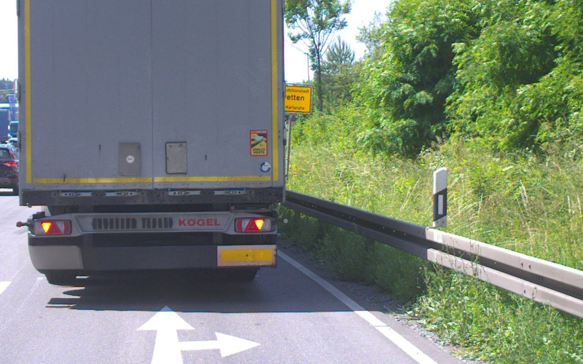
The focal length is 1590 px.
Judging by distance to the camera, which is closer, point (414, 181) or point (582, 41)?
point (582, 41)

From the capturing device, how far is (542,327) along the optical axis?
1021 centimetres

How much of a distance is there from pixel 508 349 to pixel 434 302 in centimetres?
445

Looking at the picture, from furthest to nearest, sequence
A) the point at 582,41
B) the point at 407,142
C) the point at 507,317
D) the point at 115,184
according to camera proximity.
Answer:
the point at 407,142, the point at 582,41, the point at 115,184, the point at 507,317

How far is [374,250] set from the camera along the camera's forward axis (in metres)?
18.2

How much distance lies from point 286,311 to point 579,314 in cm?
509

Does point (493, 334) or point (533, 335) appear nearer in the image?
point (533, 335)

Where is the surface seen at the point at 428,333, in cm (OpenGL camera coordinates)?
(115, -126, -1337)

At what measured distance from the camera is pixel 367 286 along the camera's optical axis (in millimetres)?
17663

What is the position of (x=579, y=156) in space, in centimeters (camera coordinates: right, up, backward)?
(464, 42, -2589)

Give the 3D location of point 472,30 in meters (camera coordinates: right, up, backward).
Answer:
(4.18, 3.48, -37.02)

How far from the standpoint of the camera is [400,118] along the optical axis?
38.2 metres

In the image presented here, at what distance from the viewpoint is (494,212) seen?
24.7 m

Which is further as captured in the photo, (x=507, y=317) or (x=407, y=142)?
(x=407, y=142)

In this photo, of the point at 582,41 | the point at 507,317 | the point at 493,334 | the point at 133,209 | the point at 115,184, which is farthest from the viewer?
the point at 582,41

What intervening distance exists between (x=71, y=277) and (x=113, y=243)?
1827 millimetres

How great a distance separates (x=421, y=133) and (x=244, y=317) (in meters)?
23.1

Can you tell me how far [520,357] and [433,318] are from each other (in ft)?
13.8

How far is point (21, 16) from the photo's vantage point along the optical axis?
14906 mm

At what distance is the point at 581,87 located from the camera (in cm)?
2520

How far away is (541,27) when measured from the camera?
29.0 m

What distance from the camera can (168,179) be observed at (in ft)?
49.4

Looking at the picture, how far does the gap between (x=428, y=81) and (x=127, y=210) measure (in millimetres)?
19690
